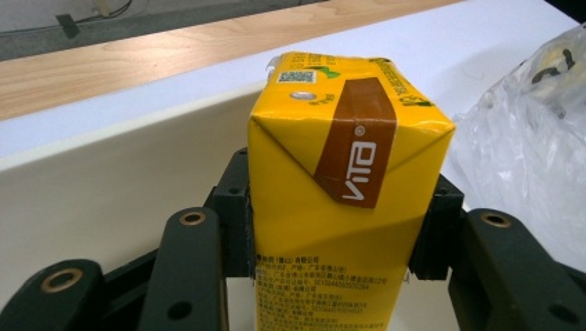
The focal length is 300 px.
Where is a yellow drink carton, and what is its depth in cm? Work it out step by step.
Location: (342, 186)
Endpoints: (250, 191), (431, 191)
Apparent size = 431 - 250 = 181 px
True size ≈ 4.2 cm
Distance = focal length · true size / apparent size = 300 · 4.2 / 181 = 7.0 cm
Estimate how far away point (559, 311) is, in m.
0.049
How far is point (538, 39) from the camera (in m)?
0.378
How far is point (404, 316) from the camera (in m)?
0.153
